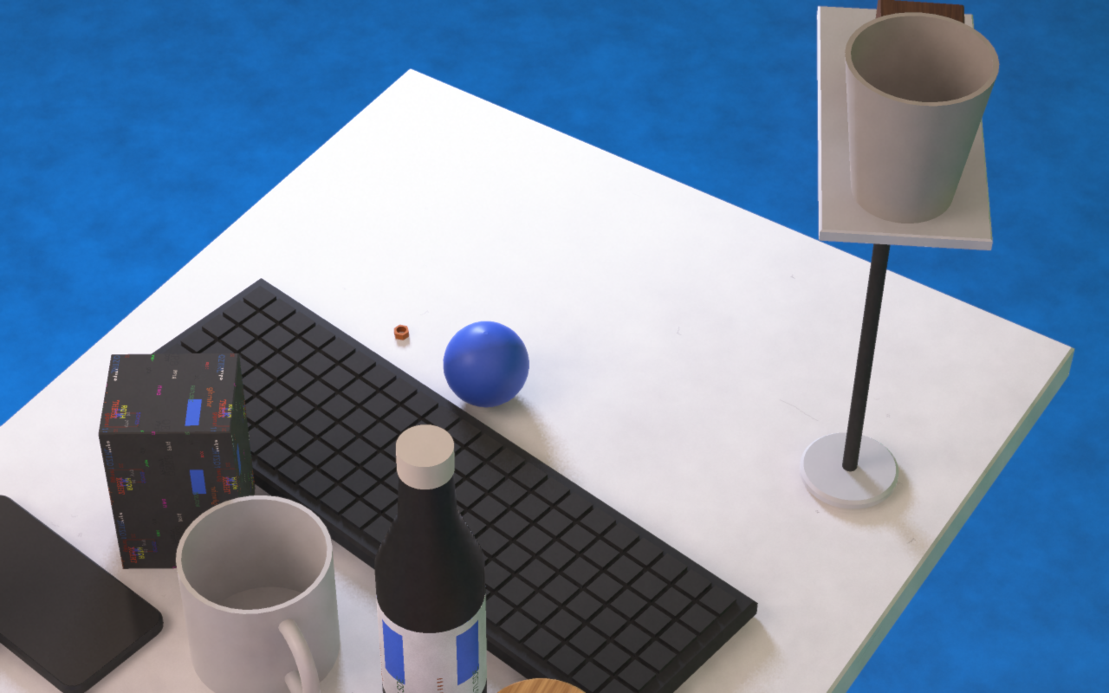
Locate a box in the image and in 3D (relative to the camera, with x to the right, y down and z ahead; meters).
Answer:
[171,448], at (-0.224, 0.060, 1.362)

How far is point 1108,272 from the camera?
105.16 inches

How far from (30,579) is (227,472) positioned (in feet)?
0.489

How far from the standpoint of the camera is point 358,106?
2875 millimetres

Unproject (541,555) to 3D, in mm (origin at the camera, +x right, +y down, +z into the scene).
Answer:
(-8, 128, 1427)

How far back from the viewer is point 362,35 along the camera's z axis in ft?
9.768

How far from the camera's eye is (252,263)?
5.378ft

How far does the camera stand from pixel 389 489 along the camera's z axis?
4.805ft

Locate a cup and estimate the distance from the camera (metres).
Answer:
(911, 136), 1.179 metres

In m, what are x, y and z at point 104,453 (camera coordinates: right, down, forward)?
(-0.264, 0.063, 1.364)

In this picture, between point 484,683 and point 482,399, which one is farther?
point 482,399

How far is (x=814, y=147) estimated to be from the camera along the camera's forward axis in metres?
2.826

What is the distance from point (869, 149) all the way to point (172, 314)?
1.932 ft

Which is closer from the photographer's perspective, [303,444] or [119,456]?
[119,456]

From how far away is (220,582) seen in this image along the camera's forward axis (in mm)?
1404

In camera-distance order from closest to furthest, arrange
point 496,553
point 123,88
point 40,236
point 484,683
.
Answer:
point 484,683
point 496,553
point 40,236
point 123,88

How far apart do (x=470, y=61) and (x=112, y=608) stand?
64.11 inches

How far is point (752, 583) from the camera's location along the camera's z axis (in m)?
1.435

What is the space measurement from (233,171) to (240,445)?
1418 millimetres
